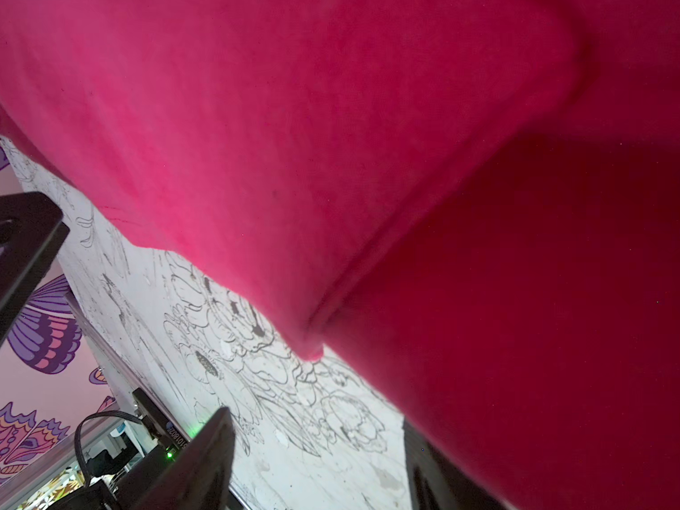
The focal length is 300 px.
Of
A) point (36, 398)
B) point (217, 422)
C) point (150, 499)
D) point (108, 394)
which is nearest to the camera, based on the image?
point (150, 499)

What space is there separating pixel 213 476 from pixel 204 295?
9.1 centimetres

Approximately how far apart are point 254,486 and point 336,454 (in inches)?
6.28

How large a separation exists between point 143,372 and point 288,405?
27.5 cm

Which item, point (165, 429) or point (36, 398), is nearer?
point (165, 429)

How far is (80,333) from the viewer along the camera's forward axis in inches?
19.98

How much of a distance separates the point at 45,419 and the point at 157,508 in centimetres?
70.5

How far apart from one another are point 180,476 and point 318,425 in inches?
3.22

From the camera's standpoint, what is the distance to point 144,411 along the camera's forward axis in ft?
1.20

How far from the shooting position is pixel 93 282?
29.5 cm

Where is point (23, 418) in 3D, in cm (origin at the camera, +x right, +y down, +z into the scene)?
(-53.6, 25.8, 47.6)

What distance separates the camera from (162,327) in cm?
21.8

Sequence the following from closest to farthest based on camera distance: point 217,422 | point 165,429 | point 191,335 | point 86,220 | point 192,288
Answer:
point 217,422
point 192,288
point 191,335
point 86,220
point 165,429

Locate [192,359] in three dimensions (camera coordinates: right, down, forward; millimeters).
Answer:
(-105, 69, 208)

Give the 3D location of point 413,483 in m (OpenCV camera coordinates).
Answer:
(0.021, 0.061, 0.089)

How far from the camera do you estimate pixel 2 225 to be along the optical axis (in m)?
0.13

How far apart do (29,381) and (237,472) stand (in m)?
0.47

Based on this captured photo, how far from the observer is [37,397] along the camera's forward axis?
0.48m

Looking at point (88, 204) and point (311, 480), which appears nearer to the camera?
point (311, 480)

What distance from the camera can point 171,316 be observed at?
196 mm

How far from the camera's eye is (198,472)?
0.224 ft

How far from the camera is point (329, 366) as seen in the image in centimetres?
11.5

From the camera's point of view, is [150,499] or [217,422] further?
[217,422]
